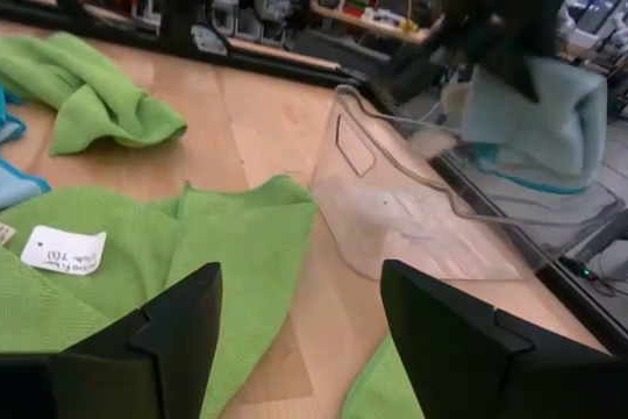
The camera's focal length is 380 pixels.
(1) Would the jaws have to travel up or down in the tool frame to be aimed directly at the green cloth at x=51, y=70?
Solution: up
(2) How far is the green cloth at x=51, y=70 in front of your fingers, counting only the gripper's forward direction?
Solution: 12.7 inches
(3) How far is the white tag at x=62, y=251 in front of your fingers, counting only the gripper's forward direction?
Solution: 4.9 inches
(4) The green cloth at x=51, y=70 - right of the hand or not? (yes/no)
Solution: no
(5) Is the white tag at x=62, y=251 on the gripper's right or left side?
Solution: left
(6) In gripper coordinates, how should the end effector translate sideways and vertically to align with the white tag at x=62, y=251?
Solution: left 5.7 inches / down 2.2 inches
